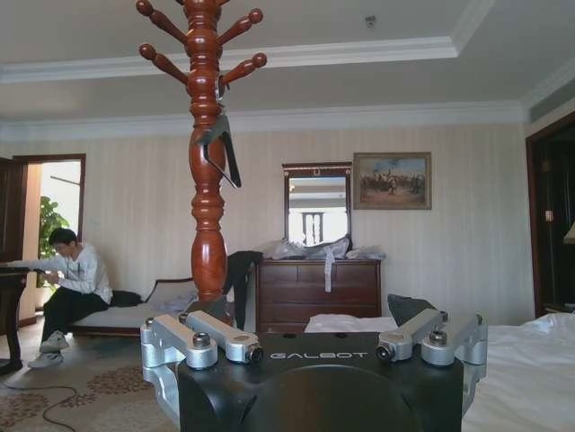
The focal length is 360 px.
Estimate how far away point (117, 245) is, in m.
4.052
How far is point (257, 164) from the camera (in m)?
3.954
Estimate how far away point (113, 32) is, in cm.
271.2
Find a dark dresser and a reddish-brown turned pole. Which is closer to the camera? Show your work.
Dark dresser: at (290, 285), depth: about 332.8 cm
Reddish-brown turned pole: at (204, 85), depth: about 78.9 cm
Comparison: 78.9 < 332.8
Answer: reddish-brown turned pole
